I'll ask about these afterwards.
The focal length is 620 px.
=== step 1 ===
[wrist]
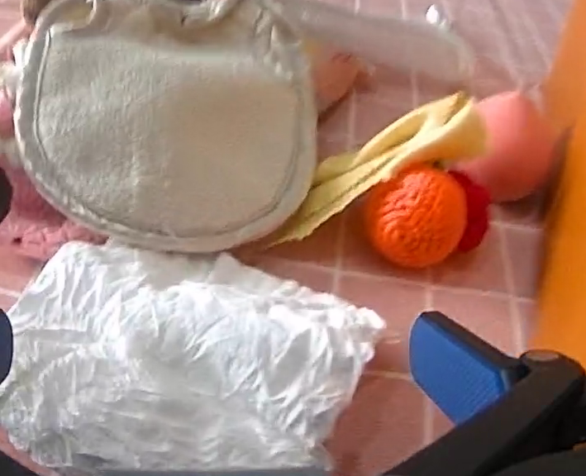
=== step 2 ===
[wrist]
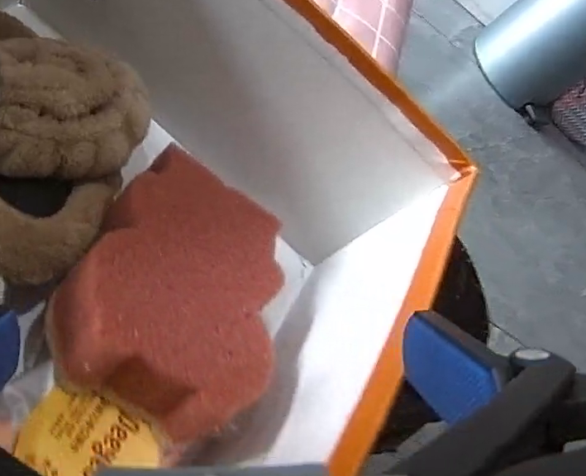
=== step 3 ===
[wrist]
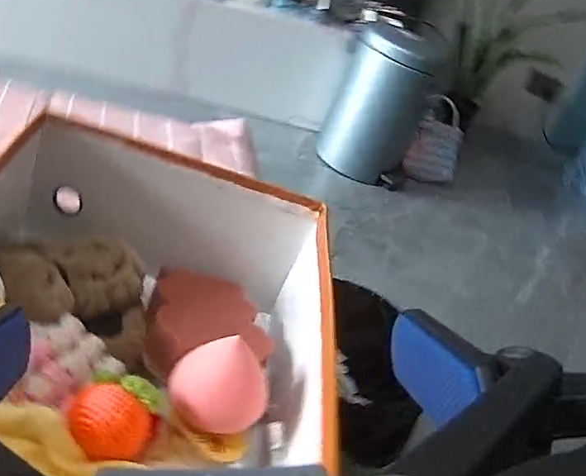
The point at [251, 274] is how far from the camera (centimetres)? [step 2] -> 23.7 cm
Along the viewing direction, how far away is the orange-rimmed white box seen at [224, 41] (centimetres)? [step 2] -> 24.7 cm
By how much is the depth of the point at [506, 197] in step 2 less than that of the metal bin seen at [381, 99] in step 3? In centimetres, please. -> 30.3 cm
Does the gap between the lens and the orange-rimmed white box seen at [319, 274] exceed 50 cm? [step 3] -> no
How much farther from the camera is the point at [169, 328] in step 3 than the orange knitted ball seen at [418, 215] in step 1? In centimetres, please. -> 12.9 cm
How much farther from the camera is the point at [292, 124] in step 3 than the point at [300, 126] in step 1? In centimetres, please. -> 154.3 cm
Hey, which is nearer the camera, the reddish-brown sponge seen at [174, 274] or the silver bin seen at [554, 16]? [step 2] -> the reddish-brown sponge
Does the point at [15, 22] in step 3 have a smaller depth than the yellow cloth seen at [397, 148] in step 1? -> no
